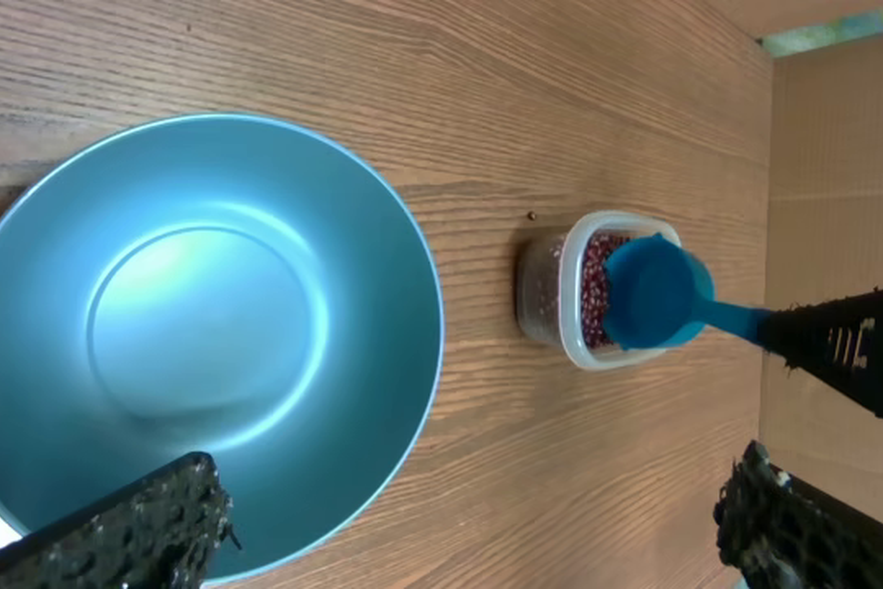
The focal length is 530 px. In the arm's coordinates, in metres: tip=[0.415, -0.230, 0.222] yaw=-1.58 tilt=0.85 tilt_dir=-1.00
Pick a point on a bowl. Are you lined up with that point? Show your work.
Bowl: pixel (200, 296)
Spot straight below the gripper: (178, 357)
Offset right in the picture: about 0.010 m
Offset up in the picture: about 0.027 m
Picture right, in the arm's axes = (cos(yaw), sin(yaw)) = (cos(-1.58), sin(-1.58)) = (-0.009, -1.000)
Picture up, in the arm's axes = (-sin(yaw), cos(yaw)) = (1.000, -0.009)
Move = offset right * picture right + offset up * picture up = 0.010 * (-0.009, -1.000) + 0.027 * (1.000, -0.009) = (0.027, -0.010) m
Target = tip + move = (0.415, -0.230) + (0.027, -0.010) = (0.442, -0.240) m
Length of the move = sqrt(0.027^2 + (-0.010)^2) = 0.029 m
Lined up (within 0.02 m)? 0.029 >= 0.02, so no
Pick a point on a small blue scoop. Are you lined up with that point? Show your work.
Small blue scoop: pixel (666, 305)
Spot straight below the gripper: (178, 357)
Offset right in the picture: about 0.306 m
Offset up in the picture: about 0.019 m
Picture right, in the arm's axes = (cos(yaw), sin(yaw)) = (cos(-1.58), sin(-1.58)) = (-0.009, -1.000)
Picture up, in the arm's axes = (-sin(yaw), cos(yaw)) = (1.000, -0.009)
Move = offset right * picture right + offset up * picture up = 0.306 * (-0.009, -1.000) + 0.019 * (1.000, -0.009) = (0.016, -0.306) m
Target = tip + move = (0.415, -0.230) + (0.016, -0.306) = (0.431, -0.536) m
Length of the move = sqrt(0.016^2 + (-0.306)^2) = 0.306 m
Lined up (within 0.02 m)? 0.306 >= 0.02, so no
